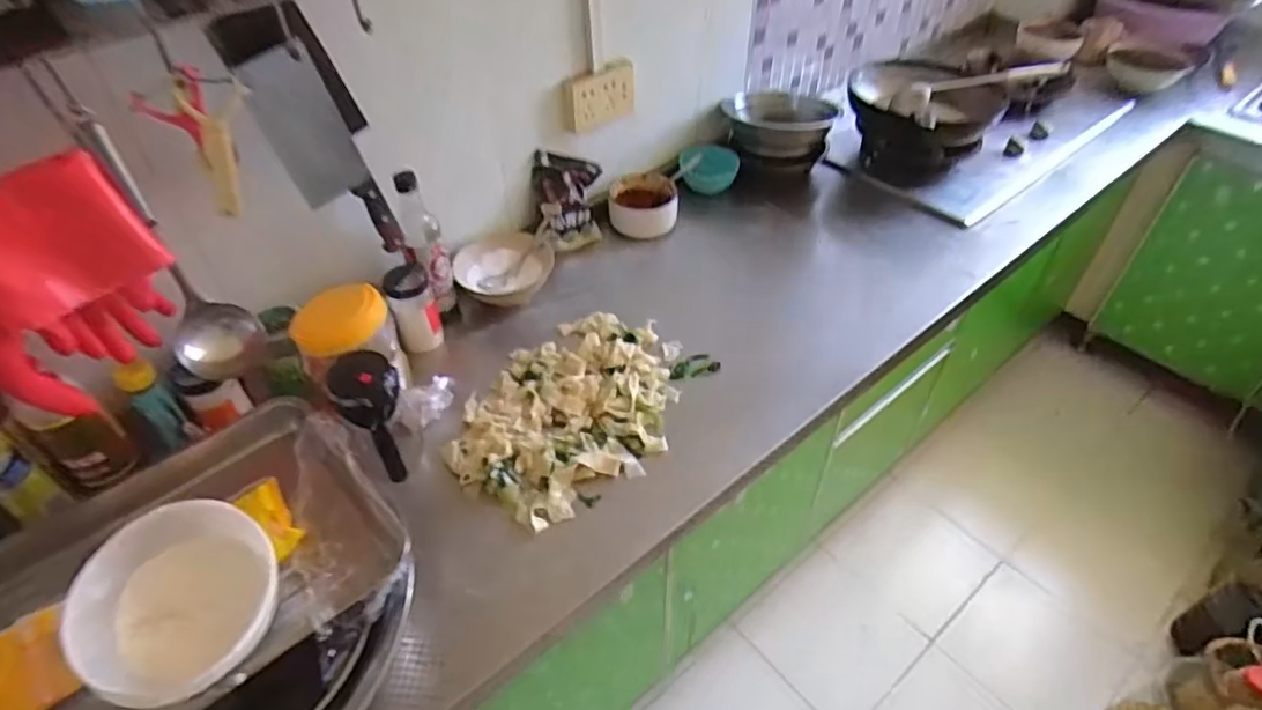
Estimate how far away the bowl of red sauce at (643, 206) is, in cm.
125.8
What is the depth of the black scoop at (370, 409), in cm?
80.5
